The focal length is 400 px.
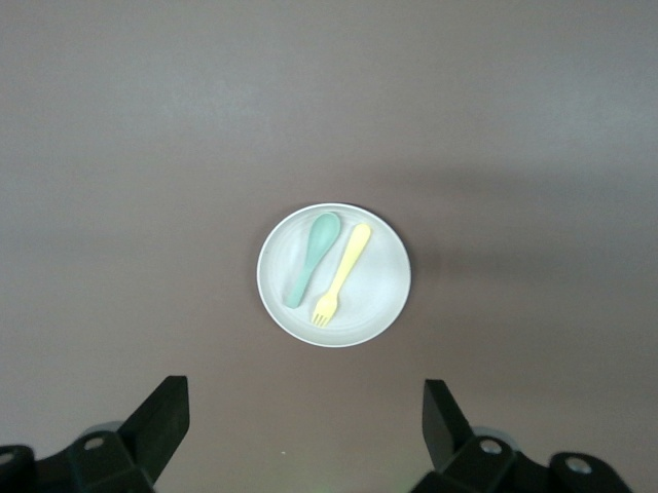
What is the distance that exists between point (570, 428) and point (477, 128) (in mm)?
458

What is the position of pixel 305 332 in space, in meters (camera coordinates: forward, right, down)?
(0.555, -0.037, 0.113)

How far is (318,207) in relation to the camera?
1.680 feet

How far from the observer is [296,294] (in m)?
0.54

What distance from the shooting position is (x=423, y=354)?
0.56 meters

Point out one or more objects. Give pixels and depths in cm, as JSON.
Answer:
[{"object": "plate", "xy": [380, 298], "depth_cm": 54.2}]

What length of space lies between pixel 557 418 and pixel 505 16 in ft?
1.79

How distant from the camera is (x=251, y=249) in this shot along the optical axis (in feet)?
1.76

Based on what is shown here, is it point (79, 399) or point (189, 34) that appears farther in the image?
point (79, 399)

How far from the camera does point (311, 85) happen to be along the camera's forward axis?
1.565 ft

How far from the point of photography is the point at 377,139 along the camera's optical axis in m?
0.49

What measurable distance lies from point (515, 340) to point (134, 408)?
578 mm

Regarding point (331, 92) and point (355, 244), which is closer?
point (331, 92)

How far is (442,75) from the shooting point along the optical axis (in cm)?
46.7

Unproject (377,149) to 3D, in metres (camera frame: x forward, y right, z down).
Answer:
(0.493, 0.056, -0.126)

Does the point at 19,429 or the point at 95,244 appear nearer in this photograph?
the point at 95,244

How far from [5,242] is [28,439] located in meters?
0.33

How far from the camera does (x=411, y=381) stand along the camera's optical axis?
576 mm
